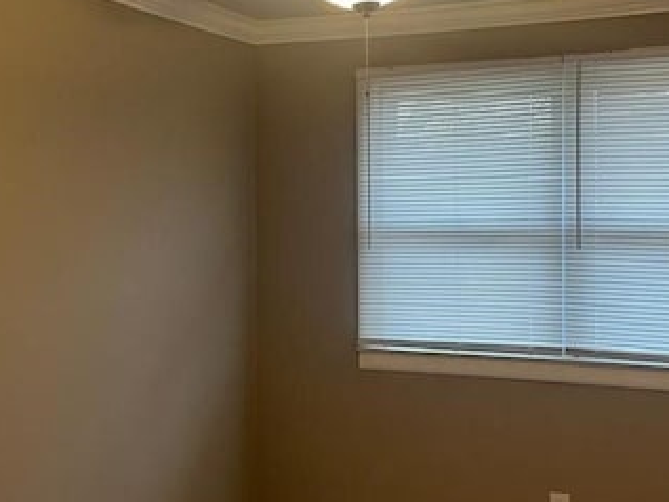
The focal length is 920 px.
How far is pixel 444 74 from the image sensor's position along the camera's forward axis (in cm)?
377

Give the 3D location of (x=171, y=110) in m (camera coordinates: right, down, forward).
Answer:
(-0.63, -0.55, 3.62)

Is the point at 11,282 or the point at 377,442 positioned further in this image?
the point at 377,442

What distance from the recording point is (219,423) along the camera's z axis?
400 centimetres

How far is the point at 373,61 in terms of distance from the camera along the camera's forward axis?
3936 millimetres

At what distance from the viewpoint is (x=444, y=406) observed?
386 centimetres

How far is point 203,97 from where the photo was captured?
3807 mm

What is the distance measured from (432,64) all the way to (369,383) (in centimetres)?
139

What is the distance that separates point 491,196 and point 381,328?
0.75 metres

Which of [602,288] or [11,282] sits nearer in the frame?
[11,282]

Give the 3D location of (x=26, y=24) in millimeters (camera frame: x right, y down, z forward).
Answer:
(-978, -726, 2978)

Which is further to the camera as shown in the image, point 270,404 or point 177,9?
point 270,404

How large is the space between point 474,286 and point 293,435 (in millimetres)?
1094

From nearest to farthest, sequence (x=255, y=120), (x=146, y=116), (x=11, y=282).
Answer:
(x=11, y=282)
(x=146, y=116)
(x=255, y=120)

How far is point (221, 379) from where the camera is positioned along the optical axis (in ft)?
13.1

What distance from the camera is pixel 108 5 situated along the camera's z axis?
3299 mm

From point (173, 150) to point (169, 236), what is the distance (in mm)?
338

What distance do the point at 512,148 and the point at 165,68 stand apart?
140 centimetres

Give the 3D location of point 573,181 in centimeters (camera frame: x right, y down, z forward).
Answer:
(94, -27, 357)

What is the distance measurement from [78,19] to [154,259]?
0.93 m

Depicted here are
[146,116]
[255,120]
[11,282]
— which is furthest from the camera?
[255,120]

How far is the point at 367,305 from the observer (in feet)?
13.1

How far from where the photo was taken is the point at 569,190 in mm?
3580
